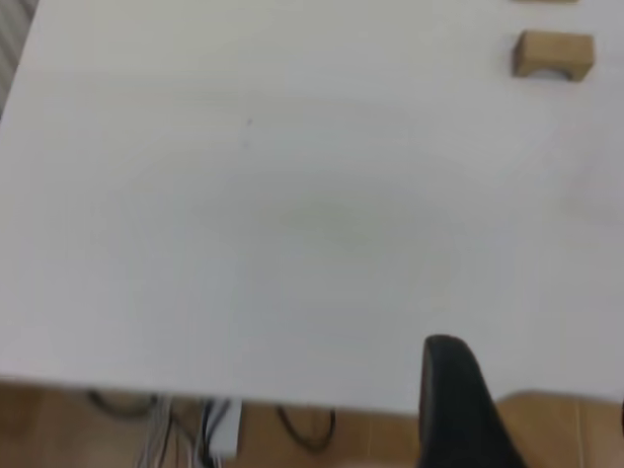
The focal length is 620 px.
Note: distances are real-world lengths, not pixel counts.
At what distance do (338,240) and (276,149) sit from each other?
100 millimetres

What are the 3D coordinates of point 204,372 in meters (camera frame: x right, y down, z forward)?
(-0.080, 0.102, 0.459)

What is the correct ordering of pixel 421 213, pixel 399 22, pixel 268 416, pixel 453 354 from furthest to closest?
pixel 268 416, pixel 399 22, pixel 421 213, pixel 453 354

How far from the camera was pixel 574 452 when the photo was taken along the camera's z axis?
127.3 centimetres

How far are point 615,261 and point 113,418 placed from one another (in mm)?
1086

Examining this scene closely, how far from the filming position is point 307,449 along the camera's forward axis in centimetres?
123.4

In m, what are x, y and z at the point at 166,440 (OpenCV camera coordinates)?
(-0.288, 0.410, 1.237)

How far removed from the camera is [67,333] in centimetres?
47.3

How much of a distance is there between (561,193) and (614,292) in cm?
8.8

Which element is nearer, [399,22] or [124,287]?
[124,287]

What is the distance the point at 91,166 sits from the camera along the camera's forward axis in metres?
0.53

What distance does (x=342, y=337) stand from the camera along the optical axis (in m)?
0.47

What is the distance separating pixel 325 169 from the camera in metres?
0.52

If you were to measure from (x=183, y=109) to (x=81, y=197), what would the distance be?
11.5 centimetres

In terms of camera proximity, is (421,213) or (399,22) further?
(399,22)

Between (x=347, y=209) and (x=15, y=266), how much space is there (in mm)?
267

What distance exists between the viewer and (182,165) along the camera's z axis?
0.53 metres

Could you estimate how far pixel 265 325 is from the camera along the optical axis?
0.47 meters

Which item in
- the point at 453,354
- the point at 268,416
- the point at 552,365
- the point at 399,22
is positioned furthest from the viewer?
the point at 268,416

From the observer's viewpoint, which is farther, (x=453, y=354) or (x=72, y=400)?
(x=72, y=400)

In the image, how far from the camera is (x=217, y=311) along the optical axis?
477 mm

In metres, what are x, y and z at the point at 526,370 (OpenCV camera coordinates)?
(0.156, 0.099, 0.453)

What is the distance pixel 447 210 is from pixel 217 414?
2.895 ft
